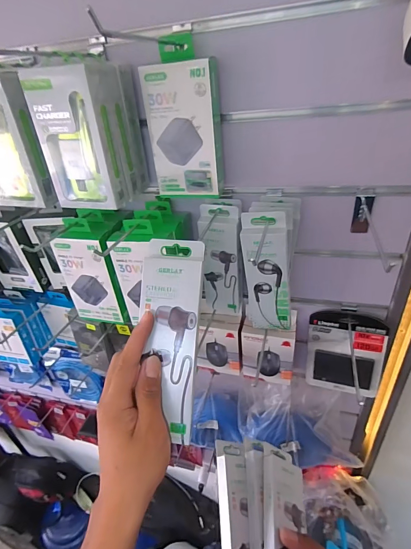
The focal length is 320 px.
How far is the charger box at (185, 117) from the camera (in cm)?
41.7
